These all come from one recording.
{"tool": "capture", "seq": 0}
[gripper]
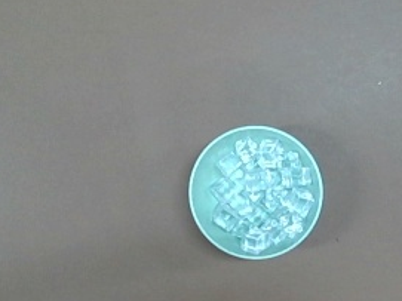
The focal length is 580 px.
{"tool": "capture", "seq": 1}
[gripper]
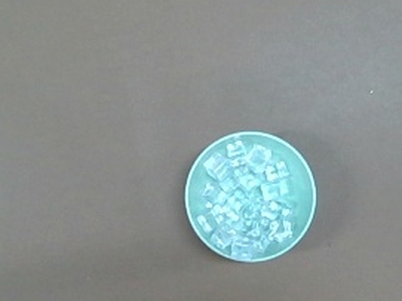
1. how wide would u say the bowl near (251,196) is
13.5 cm.
